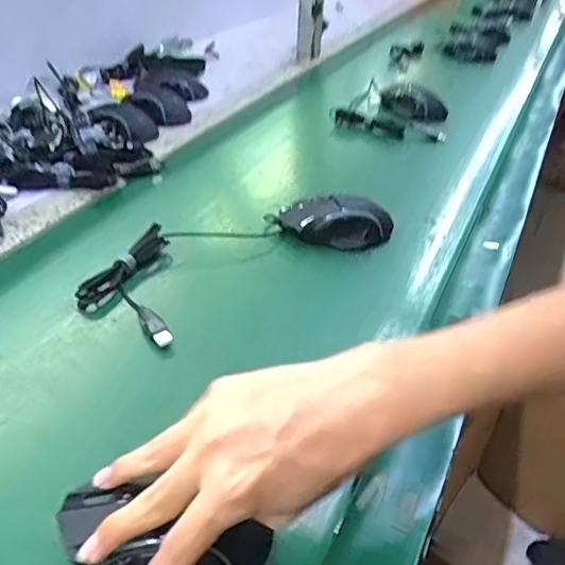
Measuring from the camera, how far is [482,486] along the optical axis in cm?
105.7

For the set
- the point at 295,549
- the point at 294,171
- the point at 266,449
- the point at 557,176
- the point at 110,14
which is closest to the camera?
the point at 266,449

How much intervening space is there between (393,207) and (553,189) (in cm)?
196.6

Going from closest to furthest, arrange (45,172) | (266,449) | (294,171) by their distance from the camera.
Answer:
(266,449) < (45,172) < (294,171)

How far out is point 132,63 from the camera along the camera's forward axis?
100.5 cm

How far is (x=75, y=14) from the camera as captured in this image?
1.353 m

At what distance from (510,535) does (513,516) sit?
0.033 meters

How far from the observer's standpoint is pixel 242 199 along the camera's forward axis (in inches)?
44.81

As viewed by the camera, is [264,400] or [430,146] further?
[430,146]

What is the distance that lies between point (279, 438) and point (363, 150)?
2.263 feet

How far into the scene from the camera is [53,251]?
592 mm

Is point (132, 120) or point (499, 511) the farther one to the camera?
point (499, 511)

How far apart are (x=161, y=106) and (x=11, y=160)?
24.7 centimetres

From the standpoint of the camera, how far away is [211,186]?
1.143 metres

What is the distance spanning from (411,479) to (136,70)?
83.8cm

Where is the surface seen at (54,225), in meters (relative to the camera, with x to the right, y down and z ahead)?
(-0.240, -0.060, 0.624)

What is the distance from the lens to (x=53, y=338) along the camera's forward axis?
48.1 cm

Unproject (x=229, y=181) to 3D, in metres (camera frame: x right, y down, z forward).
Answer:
(-0.100, -0.192, 1.122)

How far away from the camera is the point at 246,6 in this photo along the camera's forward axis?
114.4cm

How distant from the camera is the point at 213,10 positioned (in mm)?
1201

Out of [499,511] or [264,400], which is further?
[499,511]

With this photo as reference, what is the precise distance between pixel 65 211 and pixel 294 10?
2.099 feet

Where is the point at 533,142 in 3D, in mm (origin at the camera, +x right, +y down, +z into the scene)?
(360, -200, 847)
